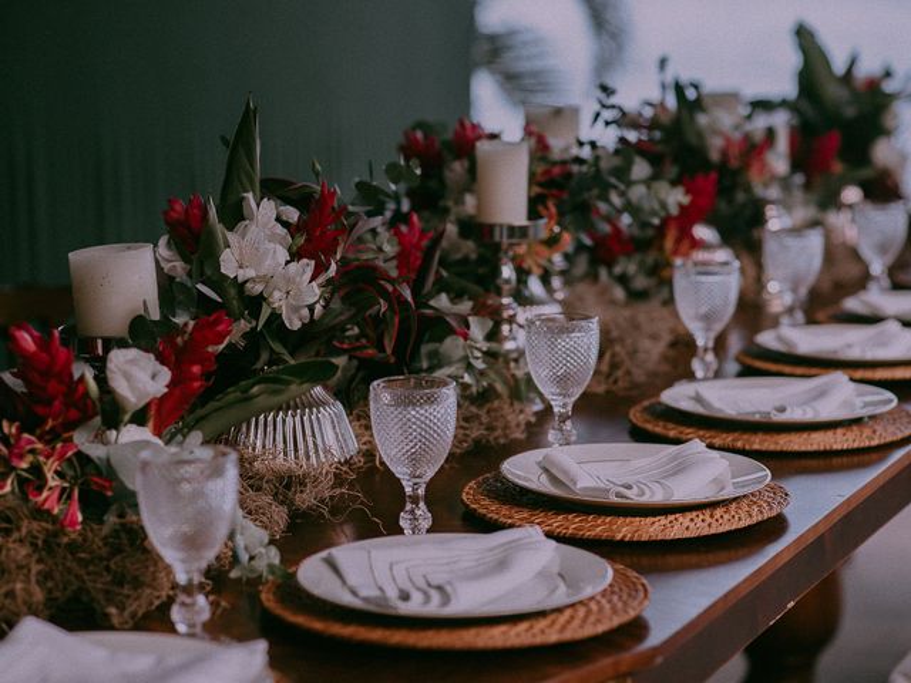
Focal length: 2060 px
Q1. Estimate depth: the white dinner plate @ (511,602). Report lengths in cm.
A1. about 176 centimeters

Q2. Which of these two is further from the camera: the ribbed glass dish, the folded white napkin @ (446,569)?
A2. the ribbed glass dish

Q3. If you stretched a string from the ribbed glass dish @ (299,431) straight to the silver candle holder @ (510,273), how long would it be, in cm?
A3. about 60 centimeters

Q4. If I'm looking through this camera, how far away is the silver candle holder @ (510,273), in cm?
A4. about 271 centimeters

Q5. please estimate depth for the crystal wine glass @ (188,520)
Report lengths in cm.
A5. about 169 centimeters

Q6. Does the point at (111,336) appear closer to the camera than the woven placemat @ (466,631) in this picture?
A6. no

